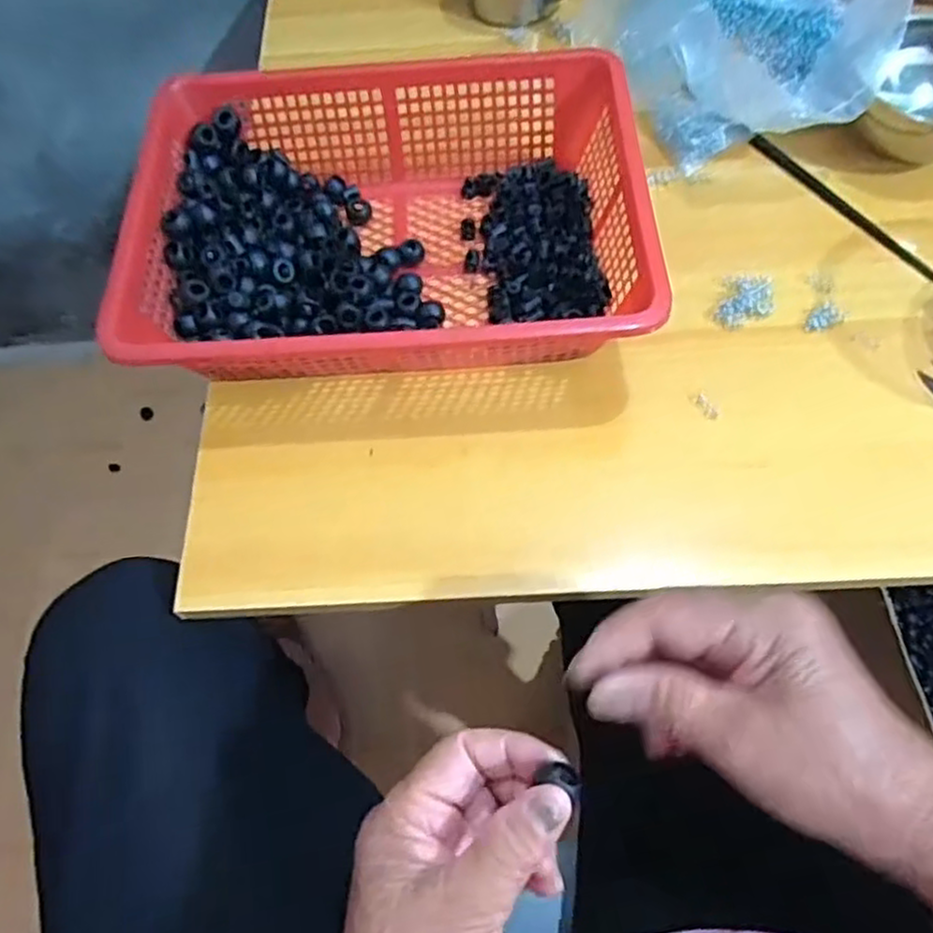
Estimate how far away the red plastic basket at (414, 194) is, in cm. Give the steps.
Endpoints: (105, 284), (663, 248)
Actual size ≈ 35.1 cm
Size in pixels = √((663 − 105)² + (284 − 248)²) = 559 px
Focal length ≈ 730 px
Depth = focal length × actual size / size in pixels = 730 × 35.1 / 559 = 45.8 cm
